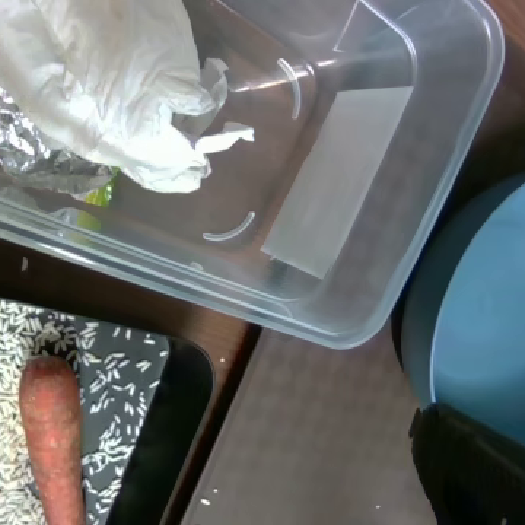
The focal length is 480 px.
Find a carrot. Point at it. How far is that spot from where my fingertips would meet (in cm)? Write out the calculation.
Where the fingertips would meet: pixel (192, 431), depth: about 9.5 cm
Carrot: pixel (50, 388), depth: about 21.1 cm
Forward = object depth - fingertip depth = 21.1 - 9.5 = 11.6 cm
Right of the fingertips: about -6.5 cm
Down from the fingertips: about 2.2 cm
Straight-line distance = sqrt(forward^2 + right^2 + down^2) = sqrt(11.6^2 + (-6.5)^2 + 2.2^2) = 13.5 cm
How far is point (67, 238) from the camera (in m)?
0.131
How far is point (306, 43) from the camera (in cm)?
23.4
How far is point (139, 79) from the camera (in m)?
0.154
